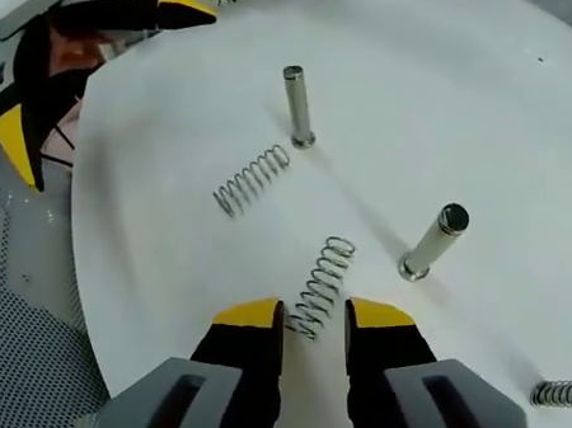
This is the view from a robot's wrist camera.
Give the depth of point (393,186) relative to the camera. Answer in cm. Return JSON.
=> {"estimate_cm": 15.2}
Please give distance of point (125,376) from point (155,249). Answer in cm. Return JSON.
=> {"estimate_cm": 8.5}
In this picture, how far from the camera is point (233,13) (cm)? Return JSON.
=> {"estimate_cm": 36.0}
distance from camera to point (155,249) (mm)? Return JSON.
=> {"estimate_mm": 155}
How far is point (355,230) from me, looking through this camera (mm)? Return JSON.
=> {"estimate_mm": 142}
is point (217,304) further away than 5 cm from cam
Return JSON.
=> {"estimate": true}
